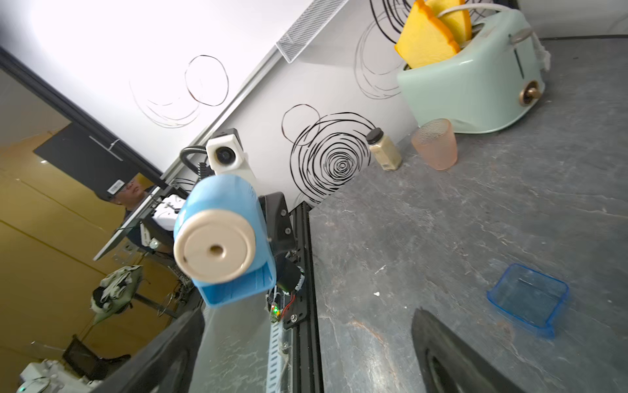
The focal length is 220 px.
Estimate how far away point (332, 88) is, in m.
0.632
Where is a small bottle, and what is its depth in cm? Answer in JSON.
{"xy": [382, 148], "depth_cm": 53.6}
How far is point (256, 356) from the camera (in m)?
0.492
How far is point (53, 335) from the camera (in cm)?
220.7
